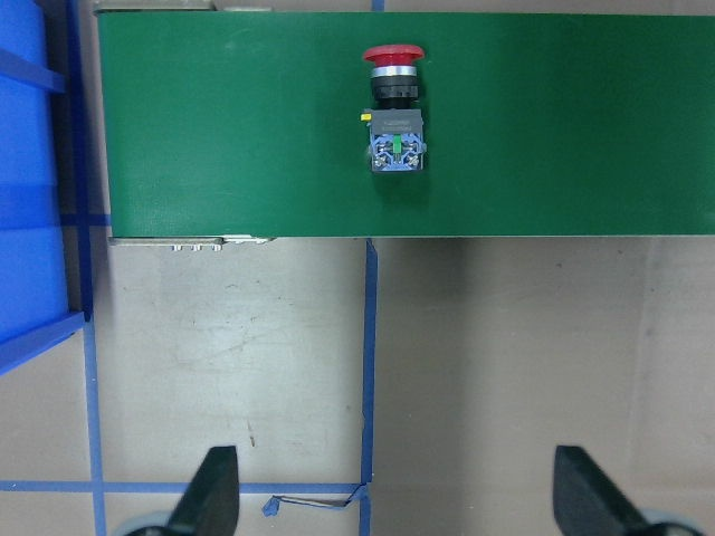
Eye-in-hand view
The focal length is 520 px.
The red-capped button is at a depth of 13.4 in.
